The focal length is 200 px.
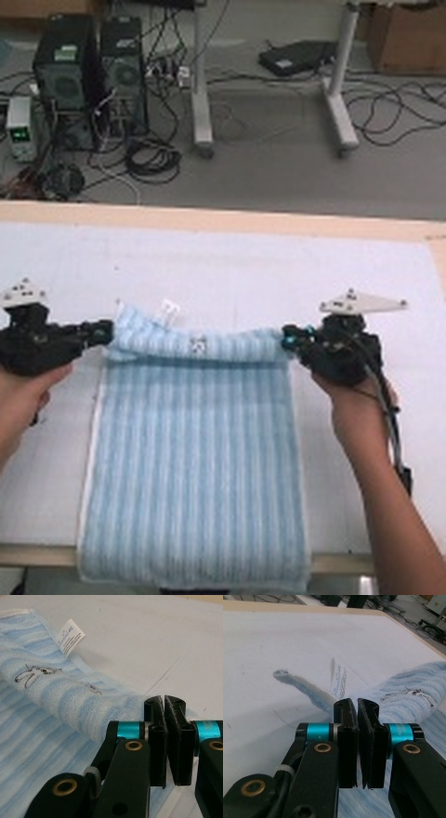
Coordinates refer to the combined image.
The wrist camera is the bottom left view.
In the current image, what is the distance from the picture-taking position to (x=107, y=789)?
0.052 metres

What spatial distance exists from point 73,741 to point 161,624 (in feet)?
0.676

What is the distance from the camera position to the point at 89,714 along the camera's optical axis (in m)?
0.159

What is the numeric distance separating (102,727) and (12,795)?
0.096m

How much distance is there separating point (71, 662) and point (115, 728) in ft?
0.610

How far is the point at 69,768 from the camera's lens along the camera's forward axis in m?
0.176

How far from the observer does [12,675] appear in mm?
197

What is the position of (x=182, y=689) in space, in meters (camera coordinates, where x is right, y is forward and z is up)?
(0.073, 0.200, 0.018)

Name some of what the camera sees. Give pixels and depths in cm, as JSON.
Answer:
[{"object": "white care label", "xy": [70, 636], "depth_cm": 23.7}]

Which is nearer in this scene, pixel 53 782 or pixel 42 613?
pixel 53 782

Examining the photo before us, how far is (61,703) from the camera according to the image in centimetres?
17.2

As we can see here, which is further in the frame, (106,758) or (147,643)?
(147,643)

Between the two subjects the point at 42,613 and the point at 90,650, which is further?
the point at 42,613

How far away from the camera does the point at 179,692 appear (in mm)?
198

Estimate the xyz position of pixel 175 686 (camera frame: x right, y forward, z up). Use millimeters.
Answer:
(67, 204, 21)

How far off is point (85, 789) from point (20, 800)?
14.2 centimetres

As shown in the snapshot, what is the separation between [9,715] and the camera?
23.7 centimetres

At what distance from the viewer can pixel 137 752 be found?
65 millimetres
